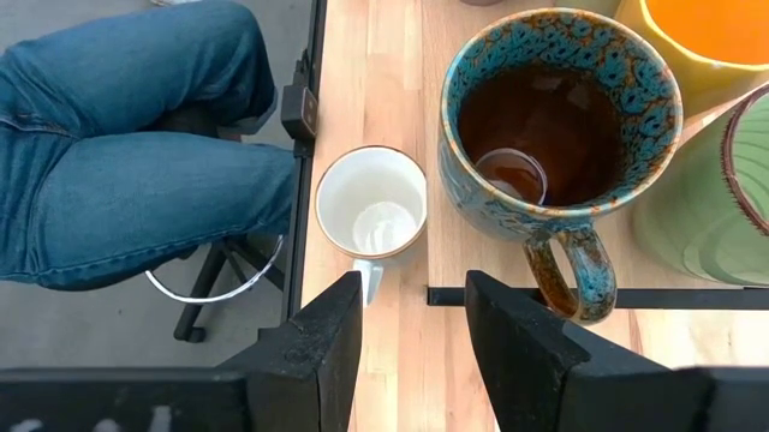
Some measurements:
Input: Which would survive longer if the image were gradually cropped from the left: the white mug at 370,216 or the dark brown mug at 559,120?
Output: the dark brown mug
Input: If the photo were cut along a vertical line running between the dark brown mug at 559,120 and the black bar at 679,299, which piece would hold the black bar at 679,299, the right or left one?
Output: right
Input: Would nudging the black bar at 679,299 rightward in the camera's view give it more room from the white mug at 370,216?
Output: yes
